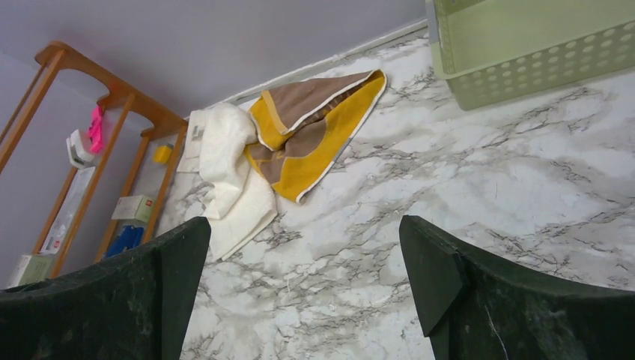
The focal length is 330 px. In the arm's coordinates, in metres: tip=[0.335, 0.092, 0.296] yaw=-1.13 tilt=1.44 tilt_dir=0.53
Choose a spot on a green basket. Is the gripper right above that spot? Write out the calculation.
Green basket: pixel (565, 54)
Spot straight below the gripper: (448, 309)
Gap right in the image ≈ 0.183 m
Gap up in the image ≈ 0.226 m
Image right, in the arm's axes = (cos(yaw), sin(yaw)) = (cos(-1.13), sin(-1.13)) = (0.427, -0.904)
Image up, in the arm's axes = (-sin(yaw), cos(yaw)) = (0.904, 0.427)
Move = gap right * image right + gap up * image up = 0.183 * (0.427, -0.904) + 0.226 * (0.904, 0.427) = (0.282, -0.069) m
Target = tip + move = (0.335, 0.092) + (0.282, -0.069) = (0.617, 0.023) m
Distance to move = sqrt(0.282^2 + (-0.069)^2) = 0.290 m
Lined up (within 0.02 m)? 0.290 >= 0.02, so no
